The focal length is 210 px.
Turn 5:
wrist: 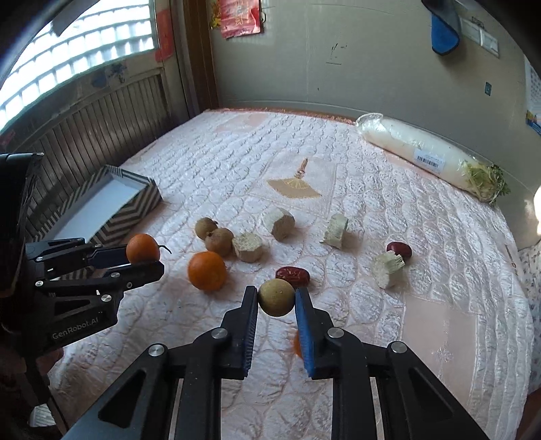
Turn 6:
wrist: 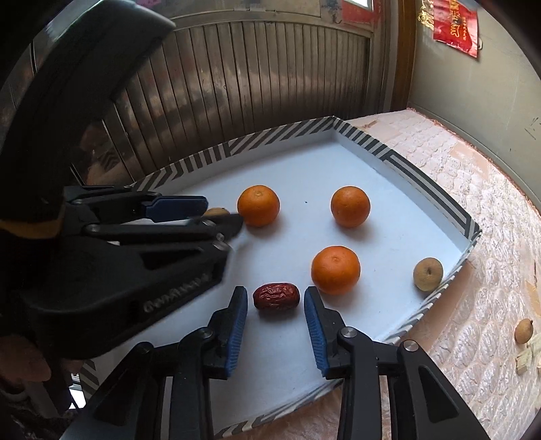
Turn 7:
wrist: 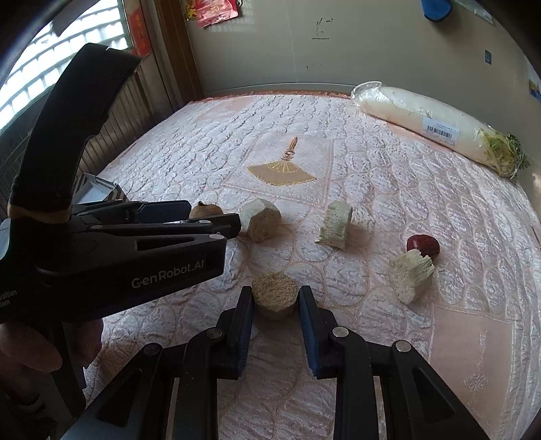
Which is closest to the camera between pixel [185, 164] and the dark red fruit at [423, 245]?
Going with the dark red fruit at [423, 245].
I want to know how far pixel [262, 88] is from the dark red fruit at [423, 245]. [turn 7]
Somewhere around 70.8 centimetres.
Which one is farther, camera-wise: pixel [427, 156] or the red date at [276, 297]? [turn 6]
Pixel [427, 156] is deeper.
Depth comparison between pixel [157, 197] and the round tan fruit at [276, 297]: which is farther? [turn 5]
Pixel [157, 197], by depth.
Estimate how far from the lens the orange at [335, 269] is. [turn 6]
Somewhere near 11.9 centimetres.
